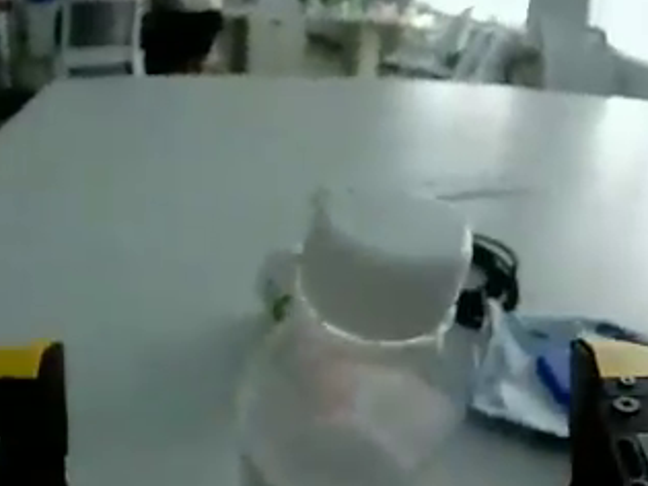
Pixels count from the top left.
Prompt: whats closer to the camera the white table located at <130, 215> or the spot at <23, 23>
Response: It looks like the white table located at <130, 215> is nearer.

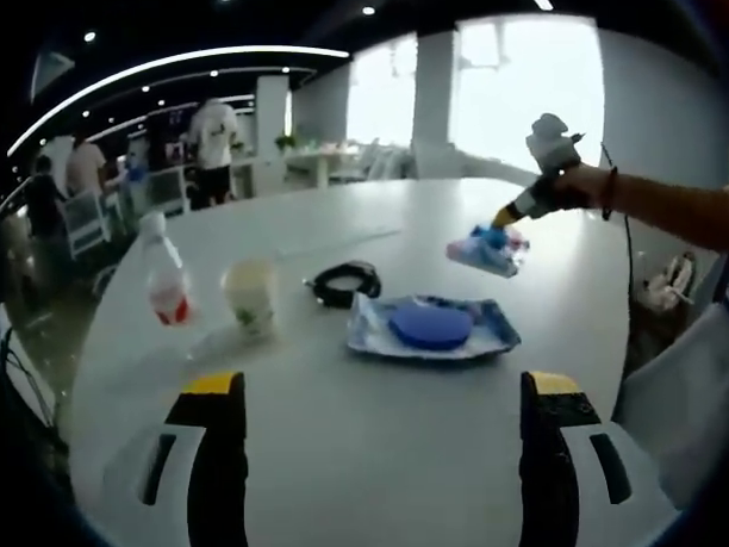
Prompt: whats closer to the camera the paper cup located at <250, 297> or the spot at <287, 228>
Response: It looks like the paper cup located at <250, 297> is nearer.

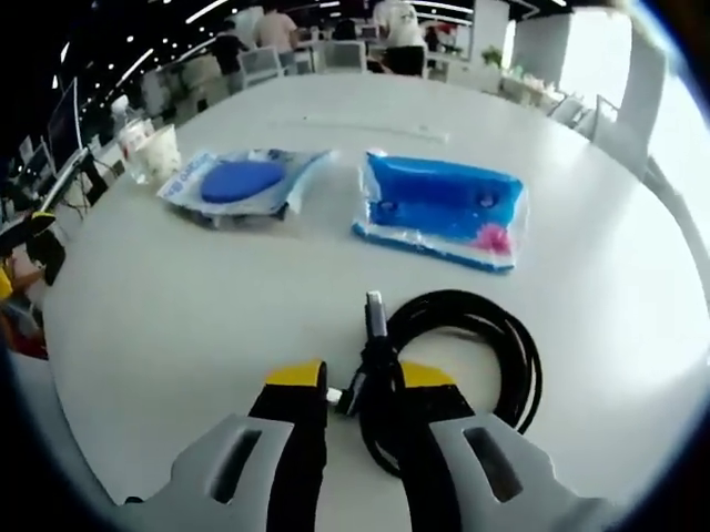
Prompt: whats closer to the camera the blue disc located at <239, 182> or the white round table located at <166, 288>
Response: It looks like the white round table is nearer.

